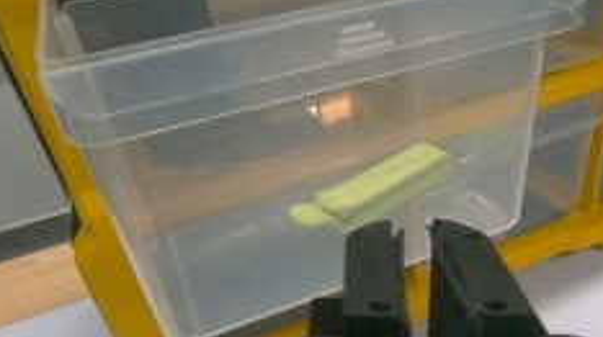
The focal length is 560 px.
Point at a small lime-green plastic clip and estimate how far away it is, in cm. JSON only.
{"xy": [359, 201], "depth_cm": 15.4}
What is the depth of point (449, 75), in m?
0.142
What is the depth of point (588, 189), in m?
0.327
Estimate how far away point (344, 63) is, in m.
0.115
